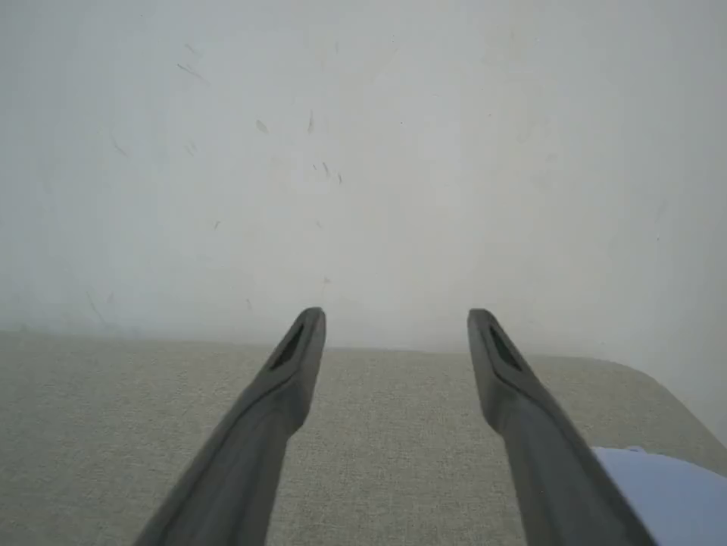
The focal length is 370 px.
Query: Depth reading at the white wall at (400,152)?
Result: 48 cm
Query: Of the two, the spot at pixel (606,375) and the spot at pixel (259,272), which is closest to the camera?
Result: the spot at pixel (606,375)
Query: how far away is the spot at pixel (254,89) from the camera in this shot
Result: 47 cm
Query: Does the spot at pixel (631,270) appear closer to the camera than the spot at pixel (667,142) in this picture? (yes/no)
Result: no
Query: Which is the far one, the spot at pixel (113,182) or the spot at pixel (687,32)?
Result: the spot at pixel (113,182)
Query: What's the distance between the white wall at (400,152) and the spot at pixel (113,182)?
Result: 40 cm
